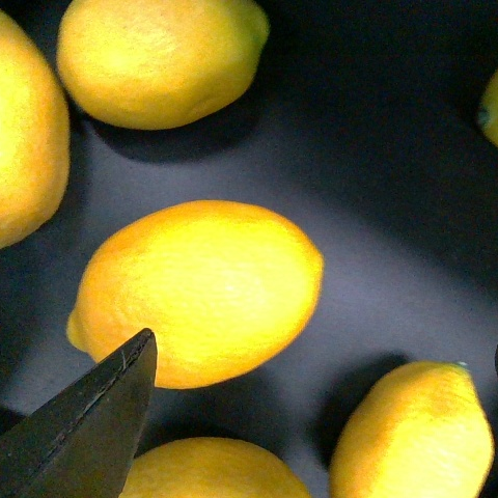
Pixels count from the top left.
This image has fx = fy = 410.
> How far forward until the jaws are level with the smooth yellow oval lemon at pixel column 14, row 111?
2.2in
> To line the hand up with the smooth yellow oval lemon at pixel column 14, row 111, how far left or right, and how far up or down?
left: 3.7in and up: 1.7in
